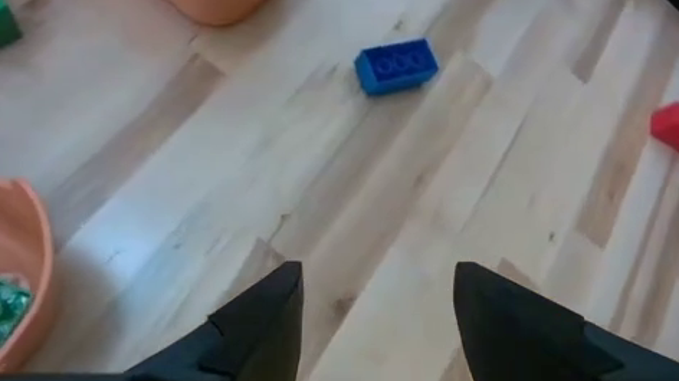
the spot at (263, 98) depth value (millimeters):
358
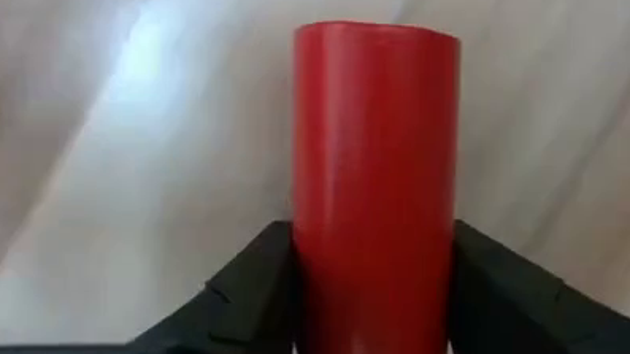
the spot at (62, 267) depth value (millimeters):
109
